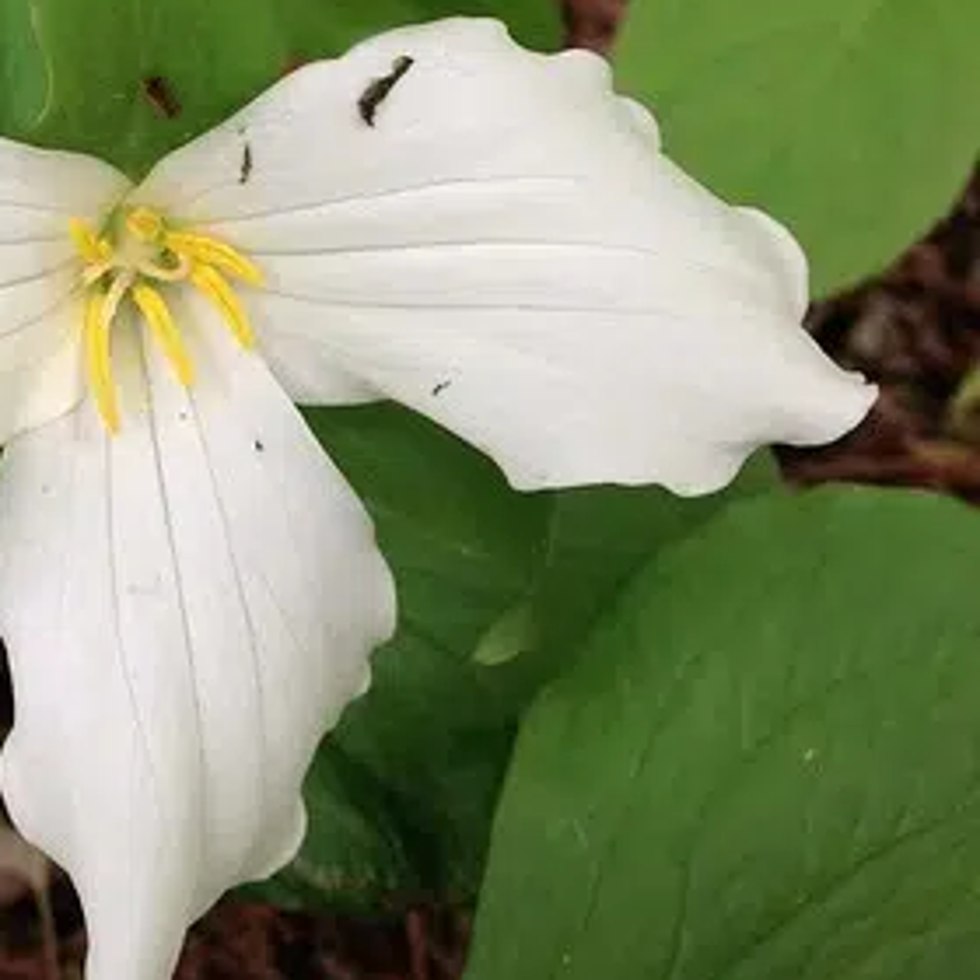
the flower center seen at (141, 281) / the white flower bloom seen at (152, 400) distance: 1 cm
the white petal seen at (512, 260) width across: 3 cm
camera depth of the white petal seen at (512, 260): 22 cm
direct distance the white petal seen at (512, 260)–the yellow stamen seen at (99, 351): 3 cm
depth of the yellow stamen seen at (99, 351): 23 cm
